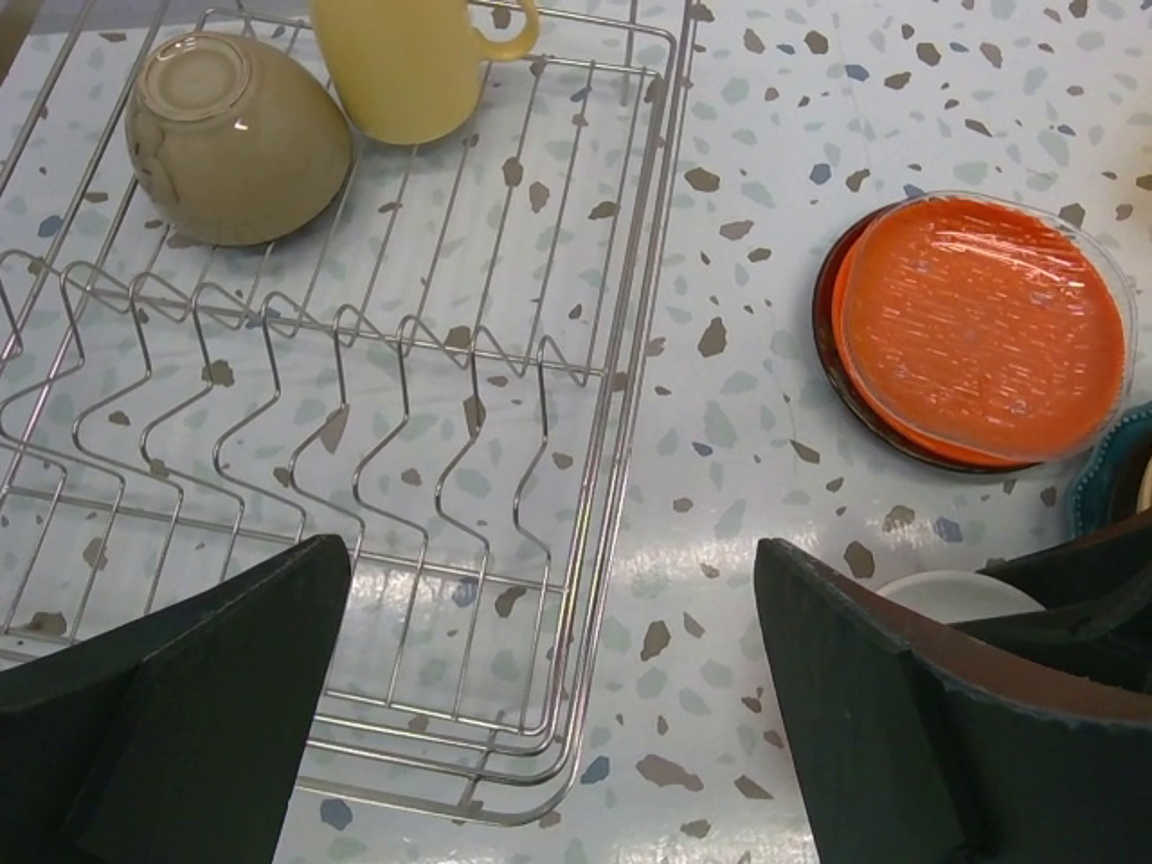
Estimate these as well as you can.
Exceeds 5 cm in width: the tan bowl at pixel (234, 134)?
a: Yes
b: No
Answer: a: Yes
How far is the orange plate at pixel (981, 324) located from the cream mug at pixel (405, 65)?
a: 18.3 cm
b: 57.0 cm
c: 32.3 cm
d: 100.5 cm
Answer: c: 32.3 cm
